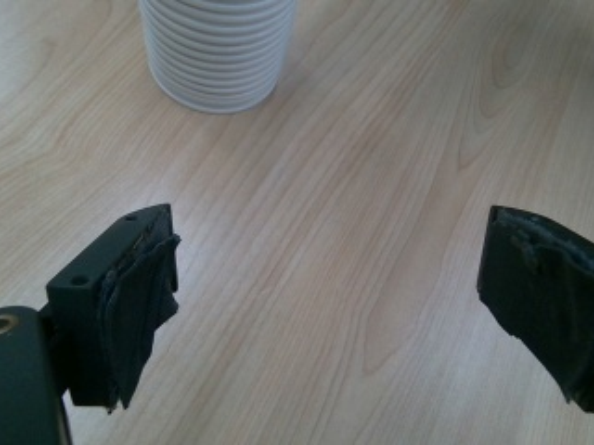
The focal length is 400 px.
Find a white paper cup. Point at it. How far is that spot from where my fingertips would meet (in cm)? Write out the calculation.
Where the fingertips would meet: pixel (323, 229), depth ~ 11.2 cm
White paper cup: pixel (218, 41), depth ~ 17.0 cm
Ahead = object depth - fingertip depth = 17.0 - 11.2 = 5.8 cm
Right of the fingertips ~ -3.9 cm
Down from the fingertips ~ -7.8 cm
Straight-line distance = sqrt(ahead**2 + right**2 + down**2) = sqrt(5.8**2 + (-3.9)**2 + (-7.8)**2) = 10.5 cm
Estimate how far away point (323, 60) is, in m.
0.24
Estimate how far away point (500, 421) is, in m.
0.18
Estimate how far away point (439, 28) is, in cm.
27.1
